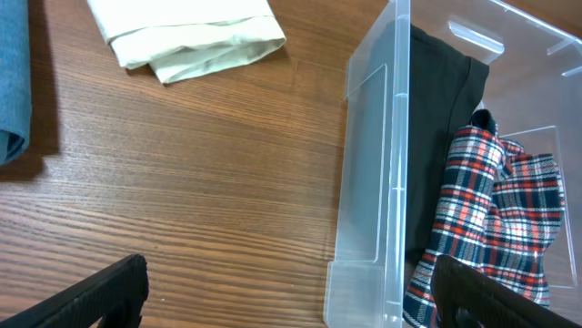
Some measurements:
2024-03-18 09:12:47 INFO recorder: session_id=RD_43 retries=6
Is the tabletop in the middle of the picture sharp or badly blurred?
Fairly sharp

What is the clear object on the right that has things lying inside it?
It is a clear plastic bin holding folded fabric items.

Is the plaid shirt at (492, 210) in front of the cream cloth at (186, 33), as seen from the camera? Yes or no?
no

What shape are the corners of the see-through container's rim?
Rounded

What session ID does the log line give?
RD_43

